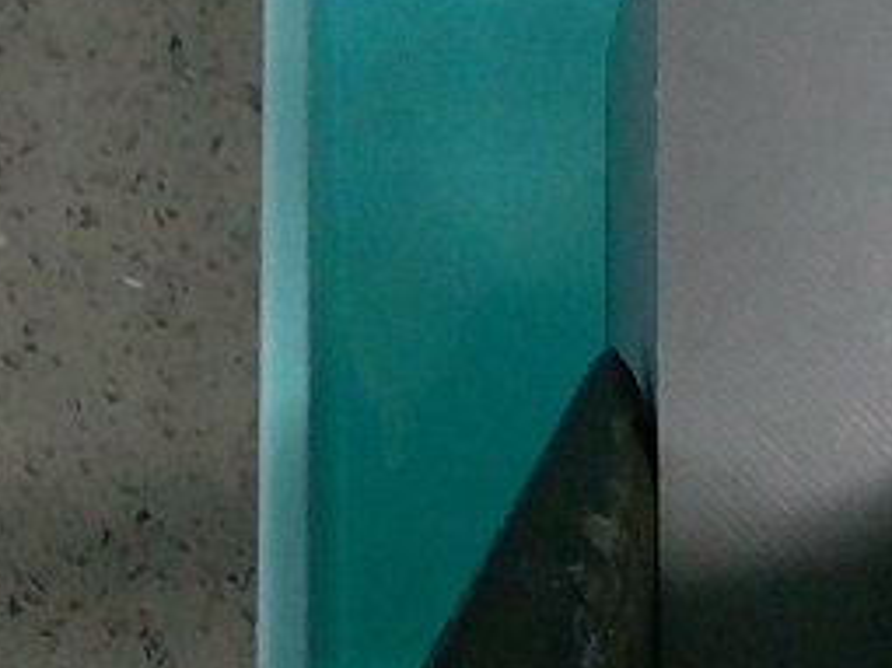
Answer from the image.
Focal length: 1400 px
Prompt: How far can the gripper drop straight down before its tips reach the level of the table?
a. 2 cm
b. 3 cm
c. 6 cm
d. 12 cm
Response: d.

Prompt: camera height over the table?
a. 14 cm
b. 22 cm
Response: b.

